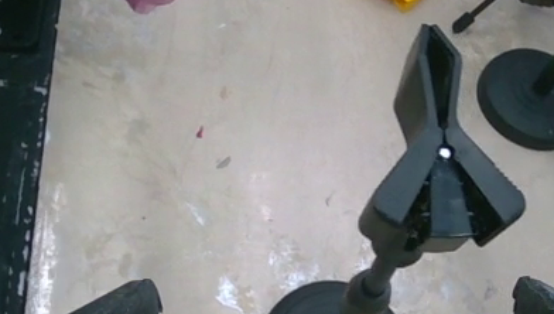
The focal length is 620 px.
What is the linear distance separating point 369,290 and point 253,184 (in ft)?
0.702

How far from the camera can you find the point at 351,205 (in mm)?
500

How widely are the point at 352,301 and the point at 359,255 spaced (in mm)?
155

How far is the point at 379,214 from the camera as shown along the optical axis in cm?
19.2

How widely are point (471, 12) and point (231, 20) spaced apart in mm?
243

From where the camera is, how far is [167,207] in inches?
19.22

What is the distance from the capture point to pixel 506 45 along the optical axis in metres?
0.606

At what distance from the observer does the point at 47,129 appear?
0.517 meters

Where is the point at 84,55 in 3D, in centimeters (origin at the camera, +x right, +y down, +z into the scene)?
(-16.4, -8.5, 55.9)

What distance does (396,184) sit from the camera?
0.194 meters

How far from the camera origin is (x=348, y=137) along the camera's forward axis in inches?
21.02

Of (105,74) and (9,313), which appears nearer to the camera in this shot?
(9,313)

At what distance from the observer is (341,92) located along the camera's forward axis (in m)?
0.559

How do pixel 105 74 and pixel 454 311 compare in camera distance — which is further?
pixel 105 74

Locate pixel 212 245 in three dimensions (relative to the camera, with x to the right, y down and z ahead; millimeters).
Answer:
(-48, 68, 474)

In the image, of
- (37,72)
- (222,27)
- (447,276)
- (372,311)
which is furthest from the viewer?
(222,27)

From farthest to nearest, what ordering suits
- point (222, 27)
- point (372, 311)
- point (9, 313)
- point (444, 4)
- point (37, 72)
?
point (444, 4)
point (222, 27)
point (37, 72)
point (9, 313)
point (372, 311)

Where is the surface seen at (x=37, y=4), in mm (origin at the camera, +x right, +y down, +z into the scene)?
(-205, -130, 570)

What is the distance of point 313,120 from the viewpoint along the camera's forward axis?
0.541 m

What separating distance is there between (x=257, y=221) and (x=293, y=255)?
39 mm

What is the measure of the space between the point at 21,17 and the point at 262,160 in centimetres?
24.2

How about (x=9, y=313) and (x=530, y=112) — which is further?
(x=530, y=112)

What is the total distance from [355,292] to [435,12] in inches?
15.45
